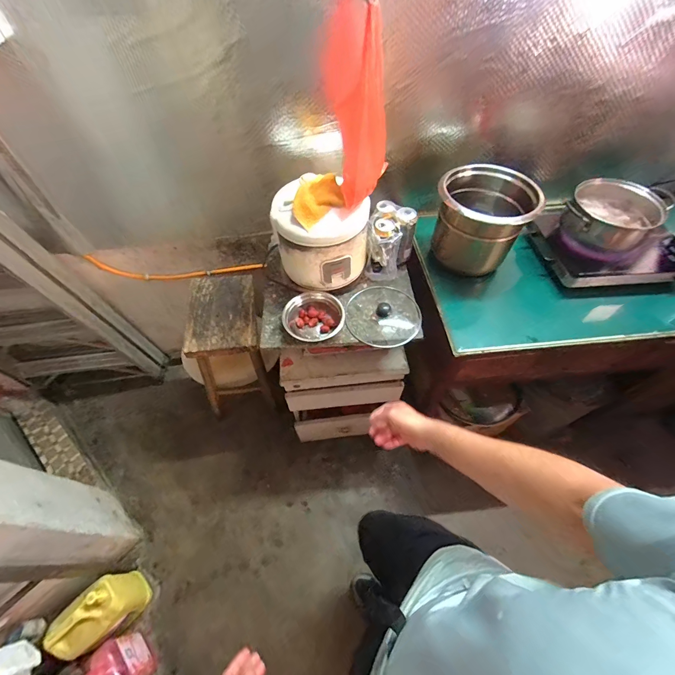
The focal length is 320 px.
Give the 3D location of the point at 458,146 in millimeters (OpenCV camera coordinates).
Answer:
(407, -644, 1074)

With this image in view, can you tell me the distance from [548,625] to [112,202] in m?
1.430

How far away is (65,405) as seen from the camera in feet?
5.474

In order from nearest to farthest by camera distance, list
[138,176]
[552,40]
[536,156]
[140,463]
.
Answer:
[552,40] → [138,176] → [536,156] → [140,463]

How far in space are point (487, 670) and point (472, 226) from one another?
0.862 m

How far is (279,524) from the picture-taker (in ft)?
4.404

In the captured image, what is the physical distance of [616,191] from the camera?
1.030 m

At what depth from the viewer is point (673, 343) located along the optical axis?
0.945 metres

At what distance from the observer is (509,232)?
895 millimetres

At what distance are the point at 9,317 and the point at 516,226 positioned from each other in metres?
1.992

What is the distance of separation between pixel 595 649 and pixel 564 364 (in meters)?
1.067

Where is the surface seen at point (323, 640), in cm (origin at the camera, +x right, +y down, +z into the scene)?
(-4.9, 109.4, 115.2)

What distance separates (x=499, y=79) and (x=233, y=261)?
3.508 feet

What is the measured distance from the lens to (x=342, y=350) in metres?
1.046

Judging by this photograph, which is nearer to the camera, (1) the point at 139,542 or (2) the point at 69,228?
(2) the point at 69,228

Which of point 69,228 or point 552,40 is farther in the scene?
point 69,228

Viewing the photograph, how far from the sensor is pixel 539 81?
0.945 m

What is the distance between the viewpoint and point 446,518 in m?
1.439

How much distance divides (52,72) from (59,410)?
1520 mm

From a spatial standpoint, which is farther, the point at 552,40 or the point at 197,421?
the point at 197,421

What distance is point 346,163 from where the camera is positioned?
29.23 inches

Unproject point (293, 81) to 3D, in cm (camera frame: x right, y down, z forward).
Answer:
(-11.4, -66.6, 83.1)

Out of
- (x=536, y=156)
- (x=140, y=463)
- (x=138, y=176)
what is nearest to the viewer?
(x=138, y=176)
